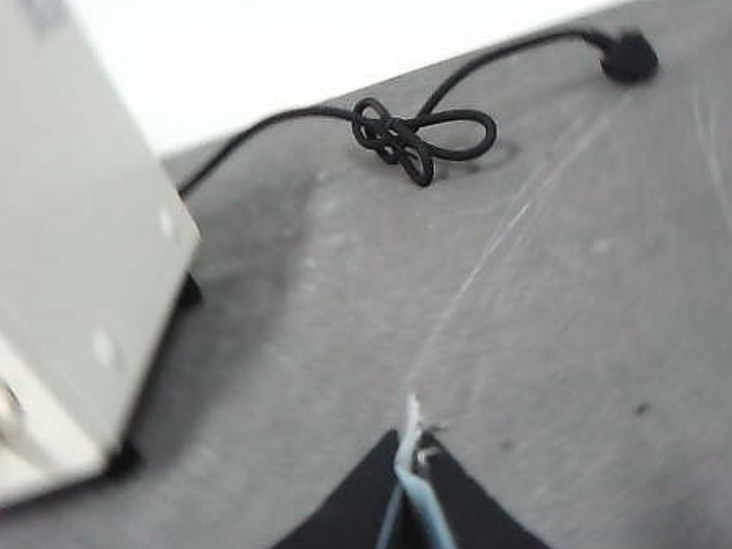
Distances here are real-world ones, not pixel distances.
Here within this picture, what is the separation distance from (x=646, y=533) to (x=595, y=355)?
0.091 m

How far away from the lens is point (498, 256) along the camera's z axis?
40.1 centimetres

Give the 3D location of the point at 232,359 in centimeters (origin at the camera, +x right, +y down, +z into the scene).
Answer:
(-7.4, 4.7, 41.3)

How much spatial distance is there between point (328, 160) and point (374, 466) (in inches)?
20.62

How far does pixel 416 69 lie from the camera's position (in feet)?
2.464

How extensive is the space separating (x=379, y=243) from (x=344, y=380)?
0.129 m

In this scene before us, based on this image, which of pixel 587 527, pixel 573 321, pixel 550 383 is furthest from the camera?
pixel 573 321

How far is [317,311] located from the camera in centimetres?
42.3

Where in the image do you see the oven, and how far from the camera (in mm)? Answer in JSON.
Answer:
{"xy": [25, 210], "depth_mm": 331}

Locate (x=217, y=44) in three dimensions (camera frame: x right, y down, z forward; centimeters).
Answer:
(-14.6, -22.7, 75.1)

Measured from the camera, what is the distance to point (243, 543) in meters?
0.296

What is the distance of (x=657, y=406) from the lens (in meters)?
0.272

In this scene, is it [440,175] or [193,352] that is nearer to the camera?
[193,352]

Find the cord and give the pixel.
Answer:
(423,137)

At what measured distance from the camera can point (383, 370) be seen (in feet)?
1.164

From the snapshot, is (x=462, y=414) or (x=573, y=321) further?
(x=573, y=321)

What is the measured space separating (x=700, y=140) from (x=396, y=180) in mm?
207

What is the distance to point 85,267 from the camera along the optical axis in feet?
1.179

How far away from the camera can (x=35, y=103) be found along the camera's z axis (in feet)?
1.188
